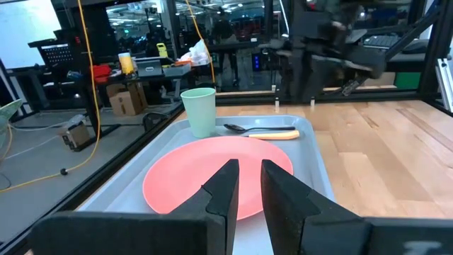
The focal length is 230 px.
Q: Compute the displacement from the fingertips to the tray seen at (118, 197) in the end-effector frame.
A: 19.1 cm to the left; 17.7 cm down; 21.5 cm forward
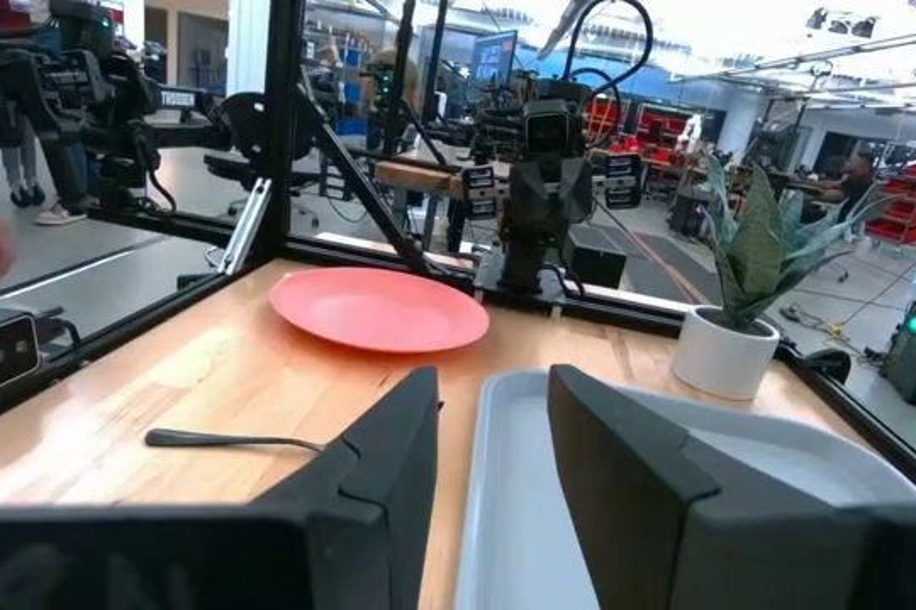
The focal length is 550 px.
Q: Compute the displacement from the fingertips to the tray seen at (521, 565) in the end-effector frame.
A: 3.1 cm to the right; 19.5 cm down; 14.8 cm forward
